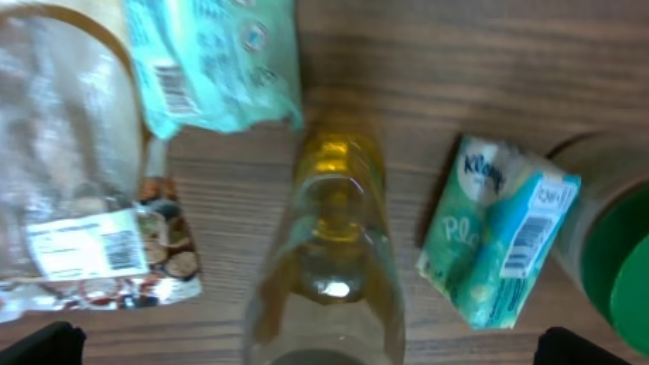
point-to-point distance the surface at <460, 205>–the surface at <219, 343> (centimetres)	17
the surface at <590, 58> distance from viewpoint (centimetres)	21
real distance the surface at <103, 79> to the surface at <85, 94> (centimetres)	1
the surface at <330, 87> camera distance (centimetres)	22
